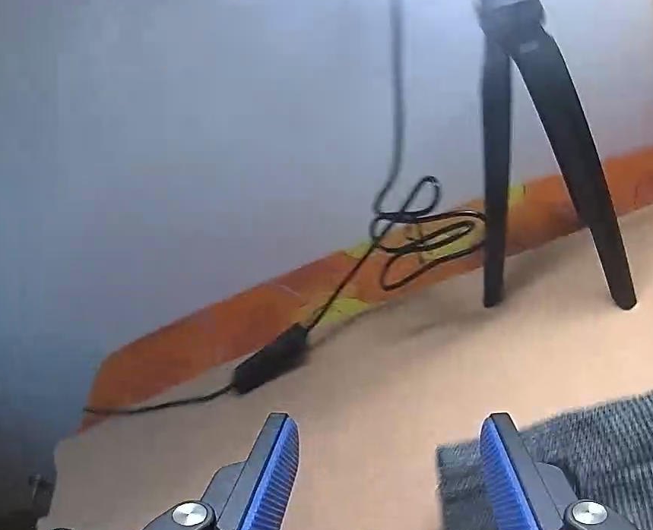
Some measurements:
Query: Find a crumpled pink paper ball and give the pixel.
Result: I'd need a view that shows the crumpled pink paper ball, and this one doesn't.
